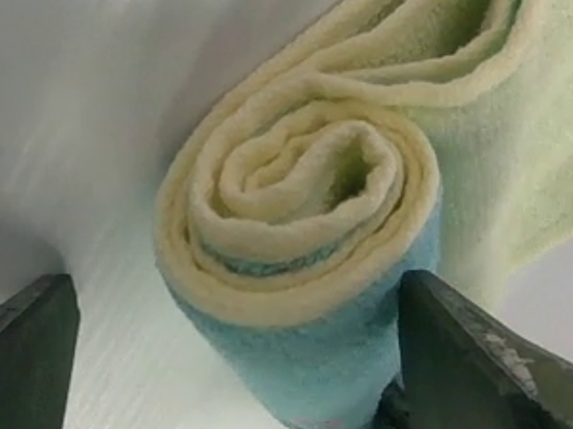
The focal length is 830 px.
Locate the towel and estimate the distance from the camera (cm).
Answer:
[568, 48], 17.5 cm

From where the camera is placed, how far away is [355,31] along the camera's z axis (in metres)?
0.149

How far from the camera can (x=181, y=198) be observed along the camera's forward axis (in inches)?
5.43

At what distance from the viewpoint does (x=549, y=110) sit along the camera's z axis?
7.30 inches

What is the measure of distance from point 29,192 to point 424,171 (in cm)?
6.3

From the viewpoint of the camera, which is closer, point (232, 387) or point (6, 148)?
point (6, 148)

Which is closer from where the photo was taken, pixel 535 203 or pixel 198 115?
pixel 198 115

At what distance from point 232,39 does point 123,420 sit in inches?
3.92

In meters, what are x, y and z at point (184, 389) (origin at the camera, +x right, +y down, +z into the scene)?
(-0.025, 0.043, 0.203)

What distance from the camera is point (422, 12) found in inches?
5.87

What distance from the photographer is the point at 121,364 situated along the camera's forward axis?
0.178 metres

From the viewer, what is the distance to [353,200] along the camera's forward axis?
0.430 feet

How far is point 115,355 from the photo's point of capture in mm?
174

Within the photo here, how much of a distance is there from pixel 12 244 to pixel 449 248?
0.093 meters

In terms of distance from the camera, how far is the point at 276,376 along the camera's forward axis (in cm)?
15.1

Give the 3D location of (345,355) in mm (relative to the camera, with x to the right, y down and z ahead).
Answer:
(10, 25, 151)

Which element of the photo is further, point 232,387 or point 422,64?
point 232,387

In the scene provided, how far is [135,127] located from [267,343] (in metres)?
0.042
